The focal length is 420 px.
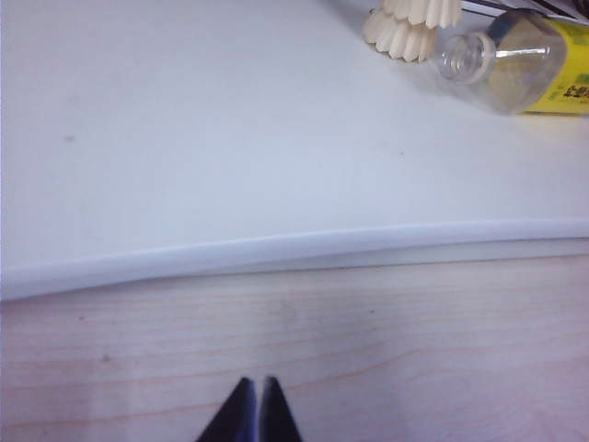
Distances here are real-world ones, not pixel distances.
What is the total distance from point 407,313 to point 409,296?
0.012 meters

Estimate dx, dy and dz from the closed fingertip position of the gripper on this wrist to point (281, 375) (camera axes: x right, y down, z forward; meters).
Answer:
(-0.001, 0.033, 0.099)

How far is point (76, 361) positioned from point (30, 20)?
7.14 inches

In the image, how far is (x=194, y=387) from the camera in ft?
0.593

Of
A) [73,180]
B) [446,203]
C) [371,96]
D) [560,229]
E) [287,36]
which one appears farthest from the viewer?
[287,36]

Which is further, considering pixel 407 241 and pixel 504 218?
pixel 504 218

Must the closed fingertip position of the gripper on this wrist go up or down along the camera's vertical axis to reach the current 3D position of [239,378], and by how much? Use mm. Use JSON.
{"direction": "down", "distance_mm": 32}

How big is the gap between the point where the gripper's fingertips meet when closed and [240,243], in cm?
8.0

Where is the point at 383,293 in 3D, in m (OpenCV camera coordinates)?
(0.047, 0.041, 0.241)

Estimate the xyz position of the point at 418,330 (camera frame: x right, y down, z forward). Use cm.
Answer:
(6.4, 6.0, 23.3)

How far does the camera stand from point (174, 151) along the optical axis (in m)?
0.190

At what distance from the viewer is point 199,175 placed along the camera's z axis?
0.185m

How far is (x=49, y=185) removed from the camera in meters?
0.159

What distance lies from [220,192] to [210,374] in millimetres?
80

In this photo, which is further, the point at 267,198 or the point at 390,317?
the point at 390,317

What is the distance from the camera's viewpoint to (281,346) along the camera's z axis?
203 mm

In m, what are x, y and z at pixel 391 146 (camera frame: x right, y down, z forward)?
(0.052, -0.044, 0.243)

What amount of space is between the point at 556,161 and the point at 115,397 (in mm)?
296

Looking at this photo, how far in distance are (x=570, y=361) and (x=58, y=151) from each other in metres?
0.293

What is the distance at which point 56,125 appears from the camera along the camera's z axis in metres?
0.180

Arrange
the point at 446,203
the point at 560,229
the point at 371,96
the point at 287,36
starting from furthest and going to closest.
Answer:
the point at 287,36, the point at 371,96, the point at 560,229, the point at 446,203

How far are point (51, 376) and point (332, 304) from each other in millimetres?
132

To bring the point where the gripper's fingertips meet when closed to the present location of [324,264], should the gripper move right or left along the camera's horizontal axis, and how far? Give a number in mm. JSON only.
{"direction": "right", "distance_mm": 21}

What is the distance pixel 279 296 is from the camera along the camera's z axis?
22.0 centimetres

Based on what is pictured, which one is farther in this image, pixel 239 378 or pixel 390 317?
pixel 390 317

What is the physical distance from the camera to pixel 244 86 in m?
0.241

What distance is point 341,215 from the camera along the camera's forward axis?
7.63 inches
